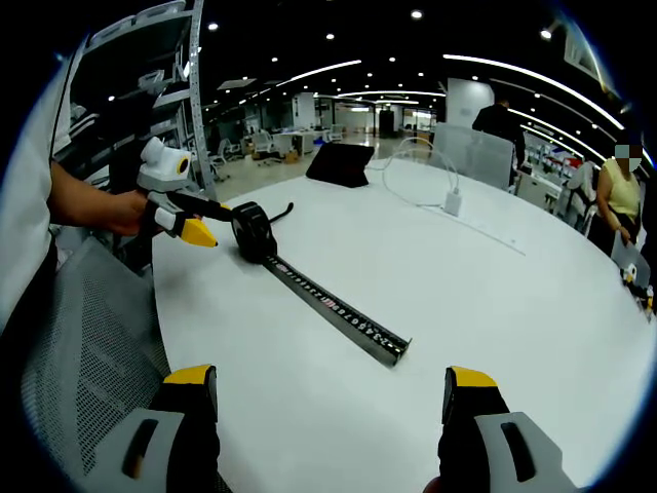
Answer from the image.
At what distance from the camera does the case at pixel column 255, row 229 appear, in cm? The depth is 30.5 cm.
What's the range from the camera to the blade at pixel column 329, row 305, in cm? The blade at pixel column 329, row 305 sits about 24.3 cm away.
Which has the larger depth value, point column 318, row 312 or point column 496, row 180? Point column 496, row 180, I'd say.
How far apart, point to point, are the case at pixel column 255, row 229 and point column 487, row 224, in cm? Around 50.5 cm.
